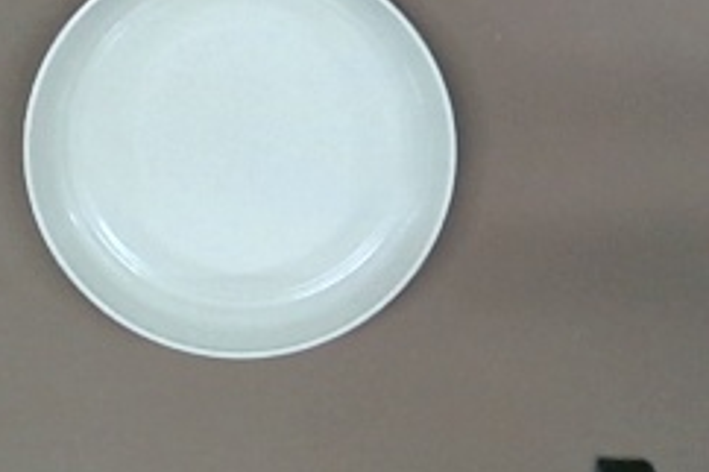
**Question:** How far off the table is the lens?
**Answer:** about 52.8 cm

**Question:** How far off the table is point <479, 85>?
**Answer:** about 0.0 cm

